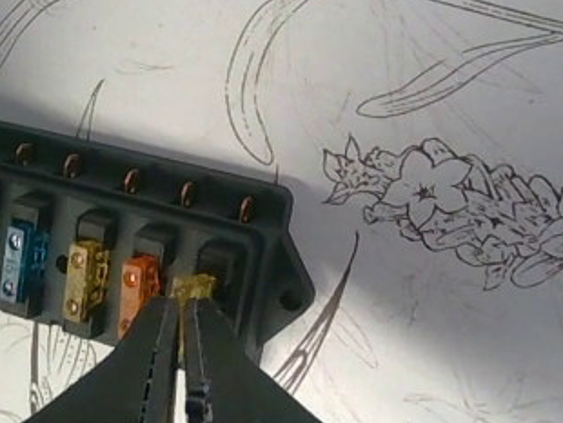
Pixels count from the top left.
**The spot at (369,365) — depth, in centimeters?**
18.6

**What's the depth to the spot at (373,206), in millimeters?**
179

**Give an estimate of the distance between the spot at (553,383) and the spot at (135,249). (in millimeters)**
103

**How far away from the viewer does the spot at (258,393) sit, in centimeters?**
9.2

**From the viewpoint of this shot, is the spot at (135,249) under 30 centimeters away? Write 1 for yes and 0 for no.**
1

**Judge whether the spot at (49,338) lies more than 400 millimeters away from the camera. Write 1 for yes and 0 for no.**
0

